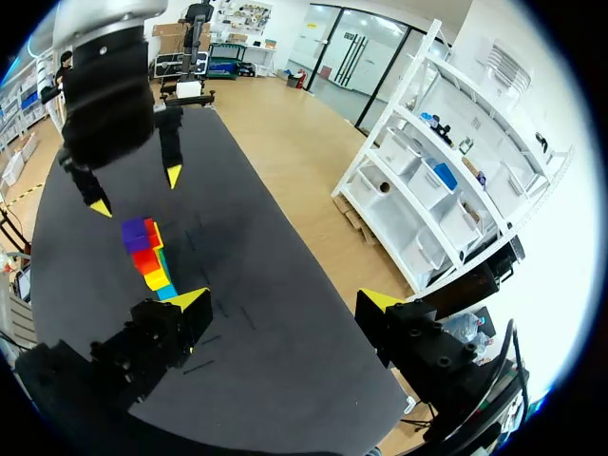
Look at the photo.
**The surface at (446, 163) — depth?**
115.8 cm

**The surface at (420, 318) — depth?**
5.9 cm

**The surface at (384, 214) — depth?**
155.9 cm

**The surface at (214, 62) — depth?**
236.6 cm

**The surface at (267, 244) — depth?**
40.5 cm

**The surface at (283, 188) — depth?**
160.9 cm

